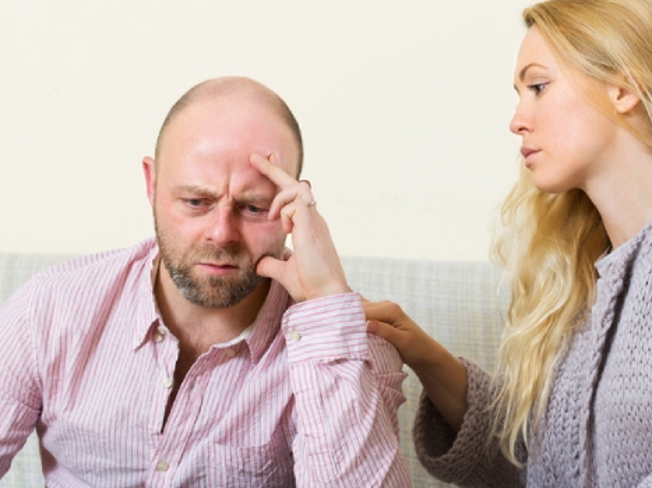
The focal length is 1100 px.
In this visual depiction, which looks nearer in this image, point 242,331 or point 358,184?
point 242,331

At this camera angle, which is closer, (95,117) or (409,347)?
(409,347)

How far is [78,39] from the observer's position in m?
2.52

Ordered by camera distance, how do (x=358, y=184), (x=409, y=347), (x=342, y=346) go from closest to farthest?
(x=342, y=346), (x=409, y=347), (x=358, y=184)

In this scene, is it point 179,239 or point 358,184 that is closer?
point 179,239

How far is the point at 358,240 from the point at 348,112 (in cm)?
29

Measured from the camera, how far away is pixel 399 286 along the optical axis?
7.20 feet

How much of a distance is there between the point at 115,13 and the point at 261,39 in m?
0.34

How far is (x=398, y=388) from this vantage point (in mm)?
1706

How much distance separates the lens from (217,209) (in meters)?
1.51

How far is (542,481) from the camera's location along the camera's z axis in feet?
5.61

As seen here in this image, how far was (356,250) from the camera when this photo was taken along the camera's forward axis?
8.22ft

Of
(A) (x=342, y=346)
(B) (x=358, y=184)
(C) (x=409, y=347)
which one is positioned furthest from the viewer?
(B) (x=358, y=184)

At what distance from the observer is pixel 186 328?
165 cm

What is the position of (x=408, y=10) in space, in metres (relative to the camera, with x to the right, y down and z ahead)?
(0.18, -0.51, 2.42)

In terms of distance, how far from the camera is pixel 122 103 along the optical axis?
2.53 m

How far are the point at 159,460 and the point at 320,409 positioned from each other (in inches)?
11.3

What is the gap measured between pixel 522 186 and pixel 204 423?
0.68 metres

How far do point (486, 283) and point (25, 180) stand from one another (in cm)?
111

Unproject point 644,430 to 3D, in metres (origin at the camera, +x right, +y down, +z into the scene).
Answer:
(0.42, 0.25, 1.47)

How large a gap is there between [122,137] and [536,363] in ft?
4.04

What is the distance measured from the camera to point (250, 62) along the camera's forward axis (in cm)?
247

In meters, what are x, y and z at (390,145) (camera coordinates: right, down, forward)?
(0.14, -0.22, 2.46)
